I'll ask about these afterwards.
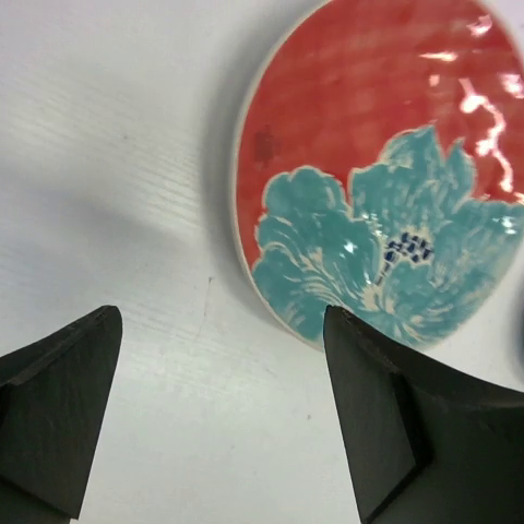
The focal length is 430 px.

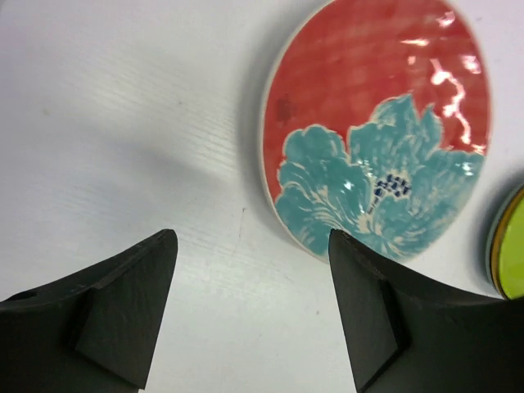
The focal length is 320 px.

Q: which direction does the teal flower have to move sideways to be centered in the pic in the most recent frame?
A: left
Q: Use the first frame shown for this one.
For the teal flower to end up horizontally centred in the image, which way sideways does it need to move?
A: left
